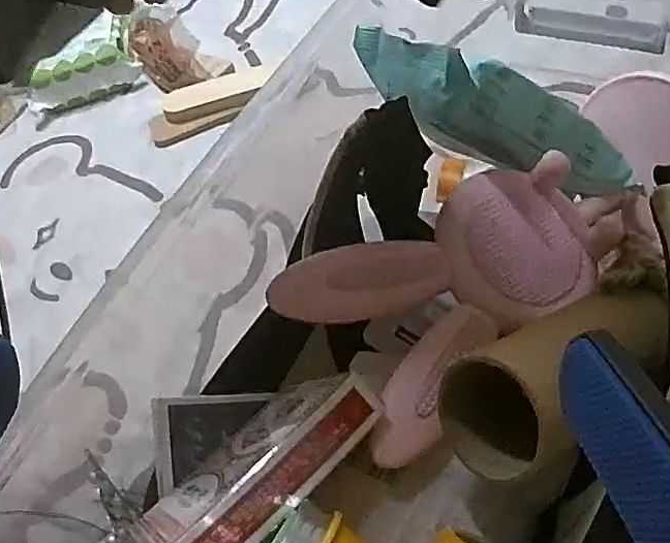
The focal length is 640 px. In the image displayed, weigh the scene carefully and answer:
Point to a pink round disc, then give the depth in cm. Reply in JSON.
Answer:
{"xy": [661, 114], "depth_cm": 29.0}

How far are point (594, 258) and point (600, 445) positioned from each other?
6.22 inches

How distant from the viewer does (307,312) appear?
0.751 ft

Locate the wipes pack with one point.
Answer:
(495,114)

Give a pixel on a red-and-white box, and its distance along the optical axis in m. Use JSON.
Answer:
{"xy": [268, 485], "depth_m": 0.194}

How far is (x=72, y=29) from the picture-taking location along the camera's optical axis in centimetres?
20.0

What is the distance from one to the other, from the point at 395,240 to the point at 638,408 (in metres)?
0.17

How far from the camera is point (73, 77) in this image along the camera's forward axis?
609 mm

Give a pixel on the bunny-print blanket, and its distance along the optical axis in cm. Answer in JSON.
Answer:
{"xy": [40, 206], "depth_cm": 54.8}

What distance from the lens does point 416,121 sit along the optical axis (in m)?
0.25

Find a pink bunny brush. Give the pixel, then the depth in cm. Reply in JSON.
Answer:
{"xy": [506, 248], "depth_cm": 23.9}

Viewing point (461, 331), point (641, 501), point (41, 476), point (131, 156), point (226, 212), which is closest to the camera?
point (641, 501)

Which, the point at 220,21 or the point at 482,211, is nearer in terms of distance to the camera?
the point at 482,211

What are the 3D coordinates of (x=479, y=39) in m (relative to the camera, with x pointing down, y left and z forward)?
(-0.224, -0.146, 0.588)

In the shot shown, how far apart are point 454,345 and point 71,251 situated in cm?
38.6

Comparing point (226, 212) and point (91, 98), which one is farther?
point (91, 98)

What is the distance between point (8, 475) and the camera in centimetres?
38.7

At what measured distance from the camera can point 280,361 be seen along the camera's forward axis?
28.3cm

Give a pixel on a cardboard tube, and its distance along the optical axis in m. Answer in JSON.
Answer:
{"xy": [506, 403], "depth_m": 0.216}

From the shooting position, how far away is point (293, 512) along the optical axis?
0.597 ft

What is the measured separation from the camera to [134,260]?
49.1 cm

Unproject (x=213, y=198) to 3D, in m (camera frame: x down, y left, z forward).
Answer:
(-0.060, 0.101, 0.524)

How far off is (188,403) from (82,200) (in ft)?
1.17
